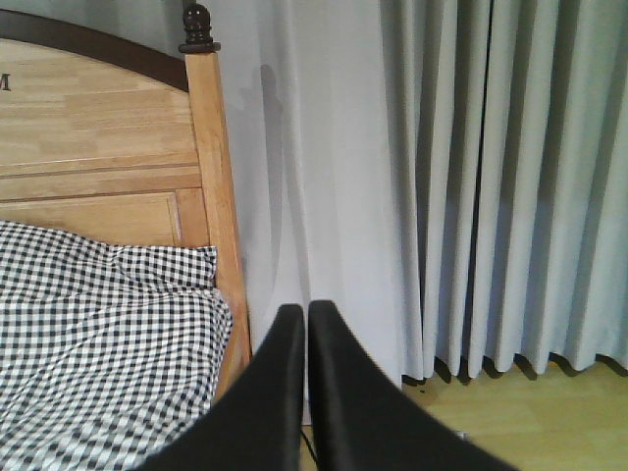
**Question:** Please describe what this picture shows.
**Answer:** The picture shows part of a bedroom, with a wooden bed covered in black-and-white checked fabric on the left, long pale curtains behind it, and a dark, blurred object in the foreground.

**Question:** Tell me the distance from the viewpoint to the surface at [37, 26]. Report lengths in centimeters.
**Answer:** 102.2 centimetres.

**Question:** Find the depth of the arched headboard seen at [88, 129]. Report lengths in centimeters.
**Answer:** 108.8 centimetres.

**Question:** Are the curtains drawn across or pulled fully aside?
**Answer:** Drawn across.

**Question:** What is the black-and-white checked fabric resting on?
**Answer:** The bed.

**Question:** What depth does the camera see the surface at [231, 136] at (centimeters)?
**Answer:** 122.8 centimetres.

